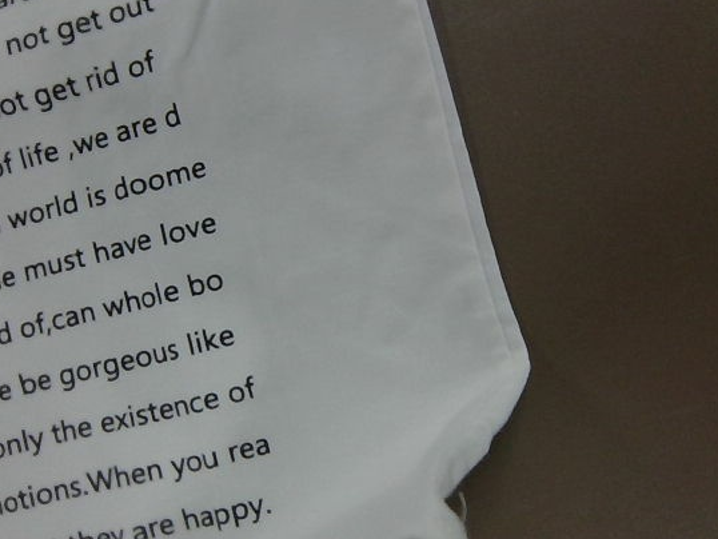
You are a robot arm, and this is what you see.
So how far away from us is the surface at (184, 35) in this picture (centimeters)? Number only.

24.6

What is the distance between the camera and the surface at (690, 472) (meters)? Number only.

0.222

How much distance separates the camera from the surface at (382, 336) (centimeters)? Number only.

23.7

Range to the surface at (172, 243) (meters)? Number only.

0.248

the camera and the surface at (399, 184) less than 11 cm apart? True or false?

false

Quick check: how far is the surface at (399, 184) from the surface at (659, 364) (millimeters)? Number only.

117

